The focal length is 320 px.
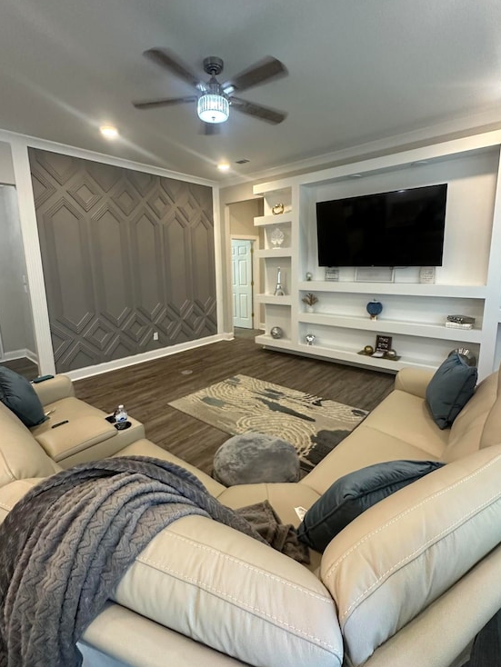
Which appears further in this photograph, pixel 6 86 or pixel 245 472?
pixel 6 86

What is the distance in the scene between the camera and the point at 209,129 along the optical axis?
2.73 meters

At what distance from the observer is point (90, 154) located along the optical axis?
12.5 feet

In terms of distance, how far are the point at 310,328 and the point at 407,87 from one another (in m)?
3.06

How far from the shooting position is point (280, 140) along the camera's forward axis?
3.64 metres

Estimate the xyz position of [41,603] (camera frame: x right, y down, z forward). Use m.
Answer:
(-0.40, 0.52, 0.64)

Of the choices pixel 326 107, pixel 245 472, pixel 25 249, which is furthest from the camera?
pixel 25 249

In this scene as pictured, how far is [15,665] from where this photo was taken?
2.31 ft

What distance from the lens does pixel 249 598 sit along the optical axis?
0.59 metres

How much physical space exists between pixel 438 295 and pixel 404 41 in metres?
2.42

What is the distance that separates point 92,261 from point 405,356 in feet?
13.8

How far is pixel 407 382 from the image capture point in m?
2.42

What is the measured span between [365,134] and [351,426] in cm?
319

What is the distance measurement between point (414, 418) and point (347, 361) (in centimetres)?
237

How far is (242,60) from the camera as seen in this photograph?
7.07ft

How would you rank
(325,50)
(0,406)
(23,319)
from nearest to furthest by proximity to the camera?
(0,406)
(325,50)
(23,319)

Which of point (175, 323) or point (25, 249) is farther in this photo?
point (175, 323)

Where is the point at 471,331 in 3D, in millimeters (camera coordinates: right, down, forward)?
(2322, -37, 3438)

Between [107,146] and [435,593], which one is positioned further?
[107,146]

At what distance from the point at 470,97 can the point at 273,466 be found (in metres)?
3.54

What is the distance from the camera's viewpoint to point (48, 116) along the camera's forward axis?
2.87 m

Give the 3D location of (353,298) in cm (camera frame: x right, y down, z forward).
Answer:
(143, -51, 450)

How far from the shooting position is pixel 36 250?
3578 mm
